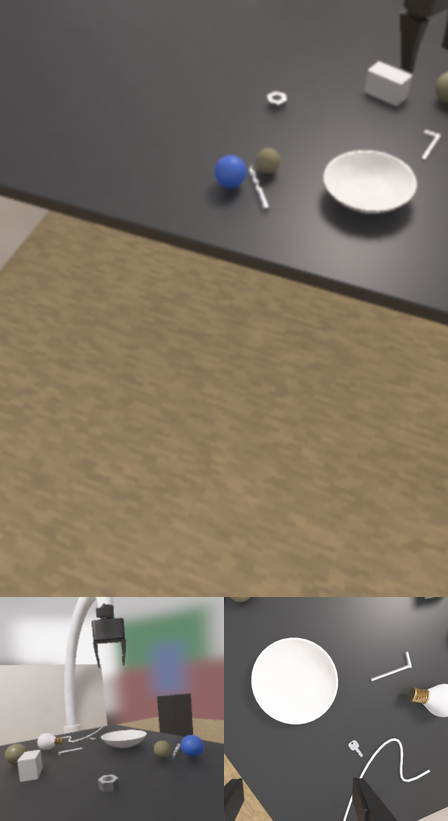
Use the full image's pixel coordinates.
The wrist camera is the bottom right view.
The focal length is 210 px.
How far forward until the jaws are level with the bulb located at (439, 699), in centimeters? Around 21.5 cm to go.
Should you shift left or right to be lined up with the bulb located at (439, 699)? Looks like right.
